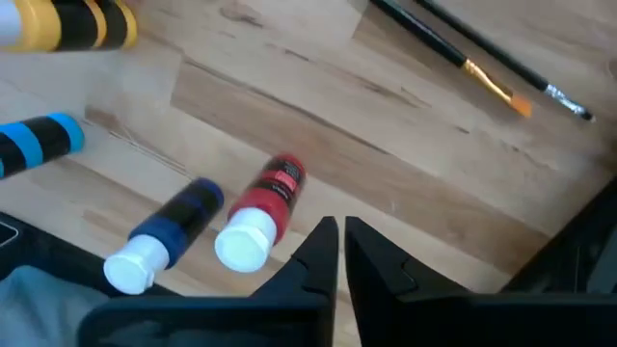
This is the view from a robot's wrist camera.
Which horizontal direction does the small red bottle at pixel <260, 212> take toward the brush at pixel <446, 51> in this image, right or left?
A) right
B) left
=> A
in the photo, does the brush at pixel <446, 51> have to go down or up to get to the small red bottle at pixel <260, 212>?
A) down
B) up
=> A
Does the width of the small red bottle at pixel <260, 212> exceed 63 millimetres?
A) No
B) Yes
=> A
